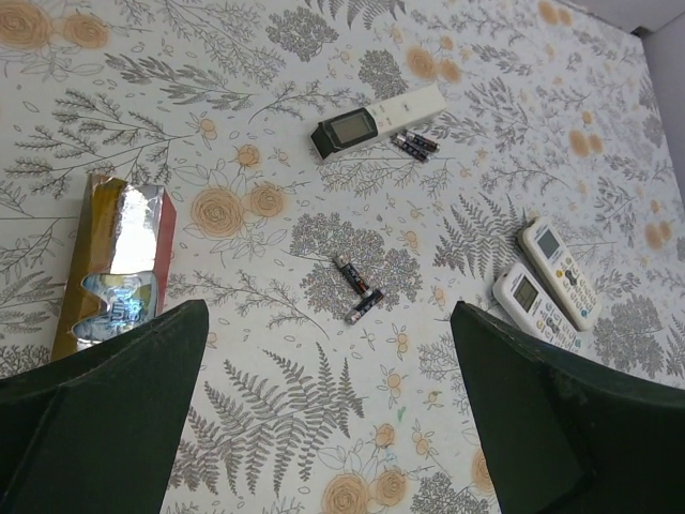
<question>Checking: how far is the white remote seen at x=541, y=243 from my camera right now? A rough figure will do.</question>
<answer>around 44 centimetres</answer>
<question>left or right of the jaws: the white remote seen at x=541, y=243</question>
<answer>right</answer>
